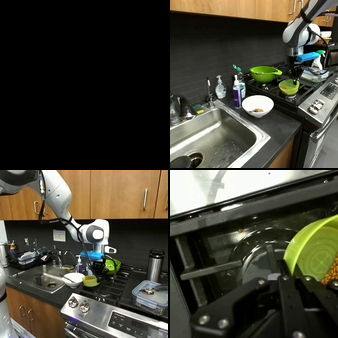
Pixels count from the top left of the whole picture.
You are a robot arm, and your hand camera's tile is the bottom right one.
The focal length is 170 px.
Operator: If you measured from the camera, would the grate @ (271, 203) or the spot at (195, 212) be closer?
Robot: The grate @ (271, 203)
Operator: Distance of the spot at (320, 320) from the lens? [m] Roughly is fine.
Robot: 0.09 metres
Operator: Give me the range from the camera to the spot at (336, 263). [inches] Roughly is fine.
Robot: 8 inches
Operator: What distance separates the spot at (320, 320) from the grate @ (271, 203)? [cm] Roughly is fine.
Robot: 15 centimetres
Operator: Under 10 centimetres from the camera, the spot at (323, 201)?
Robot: No
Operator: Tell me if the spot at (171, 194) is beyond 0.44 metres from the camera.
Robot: No
